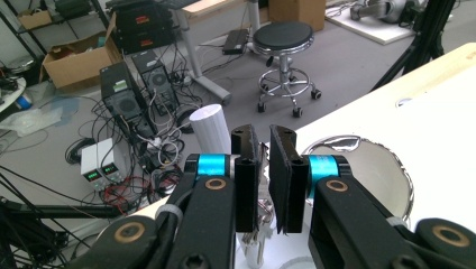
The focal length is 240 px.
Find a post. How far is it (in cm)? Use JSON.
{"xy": [210, 131], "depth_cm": 14.1}
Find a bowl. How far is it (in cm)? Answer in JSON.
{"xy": [364, 168], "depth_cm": 32.8}
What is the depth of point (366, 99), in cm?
54.2
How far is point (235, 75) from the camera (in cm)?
190.8
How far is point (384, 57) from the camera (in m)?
1.782
